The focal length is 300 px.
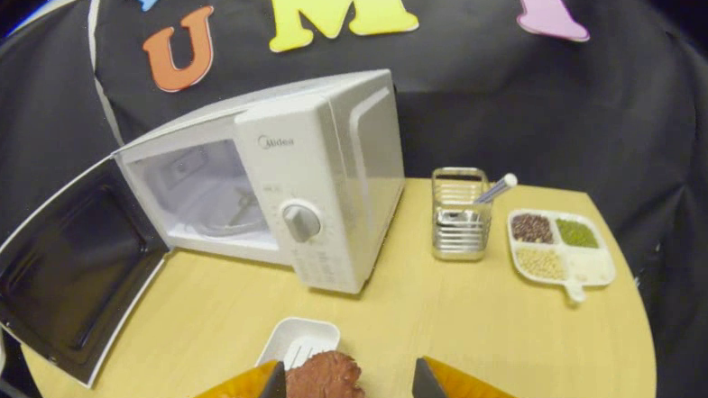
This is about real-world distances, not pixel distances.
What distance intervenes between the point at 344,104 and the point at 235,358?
33.3 cm

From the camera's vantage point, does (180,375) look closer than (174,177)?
Yes

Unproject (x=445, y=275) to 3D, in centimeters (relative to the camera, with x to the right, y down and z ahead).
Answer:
(11.8, 10.5, 33.9)

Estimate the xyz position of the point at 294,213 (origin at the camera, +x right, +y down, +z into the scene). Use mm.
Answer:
(-55, 15, 263)

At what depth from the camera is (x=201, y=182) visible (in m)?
0.573

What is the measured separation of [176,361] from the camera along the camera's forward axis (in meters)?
0.256

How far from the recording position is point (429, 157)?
64.2cm

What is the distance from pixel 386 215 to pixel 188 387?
36.9cm

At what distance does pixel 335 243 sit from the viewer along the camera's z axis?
28.3 cm

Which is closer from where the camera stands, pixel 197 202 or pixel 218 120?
pixel 218 120

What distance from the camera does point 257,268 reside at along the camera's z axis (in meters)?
0.405

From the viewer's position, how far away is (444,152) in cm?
62.6

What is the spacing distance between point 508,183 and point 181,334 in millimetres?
453

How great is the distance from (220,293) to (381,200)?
277 mm

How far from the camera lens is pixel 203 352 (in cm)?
27.0

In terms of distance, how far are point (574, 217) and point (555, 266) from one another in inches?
5.91

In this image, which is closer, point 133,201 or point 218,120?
point 218,120

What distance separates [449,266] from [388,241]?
103 millimetres

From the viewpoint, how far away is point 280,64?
618mm

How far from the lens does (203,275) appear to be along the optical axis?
0.410 metres

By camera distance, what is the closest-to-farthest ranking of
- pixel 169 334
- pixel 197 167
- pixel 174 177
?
pixel 169 334 → pixel 174 177 → pixel 197 167

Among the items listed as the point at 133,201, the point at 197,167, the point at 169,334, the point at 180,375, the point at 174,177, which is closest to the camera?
the point at 180,375

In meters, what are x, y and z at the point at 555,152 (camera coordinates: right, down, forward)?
(0.448, -0.145, 0.524)
